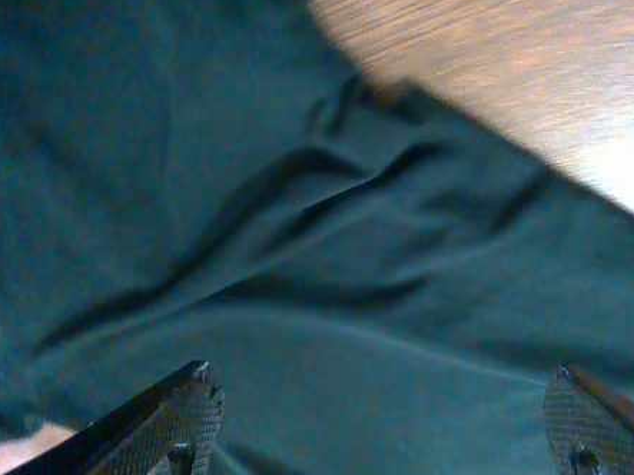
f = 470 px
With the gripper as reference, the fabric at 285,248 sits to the left.
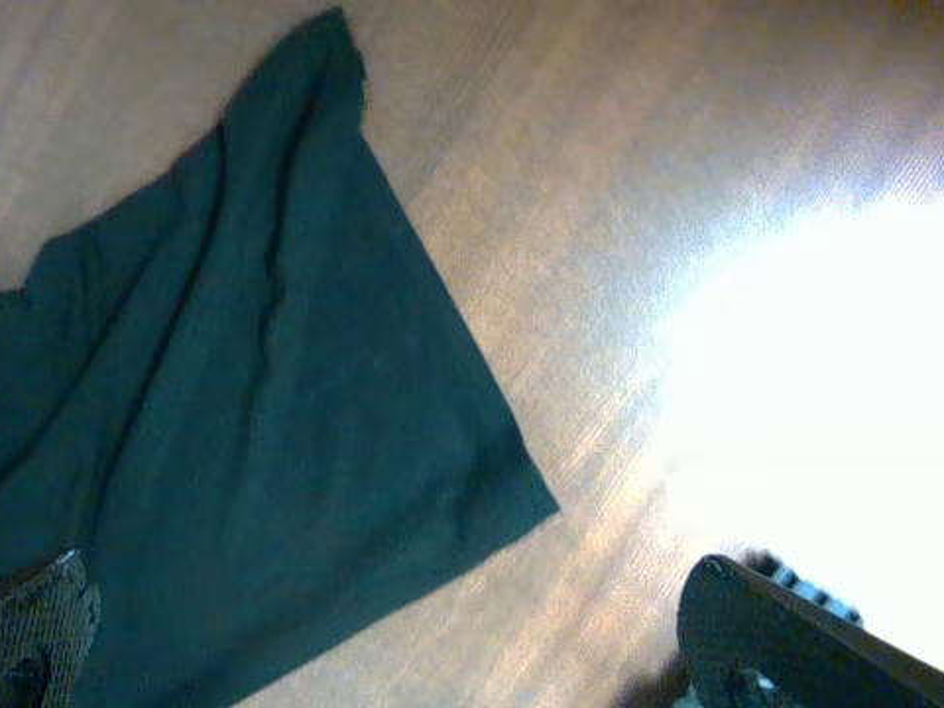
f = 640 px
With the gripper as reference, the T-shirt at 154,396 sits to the left.
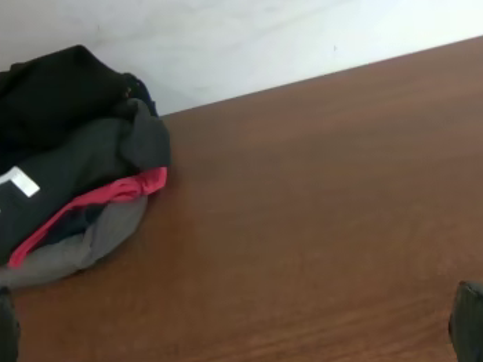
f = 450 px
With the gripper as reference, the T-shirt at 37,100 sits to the left.
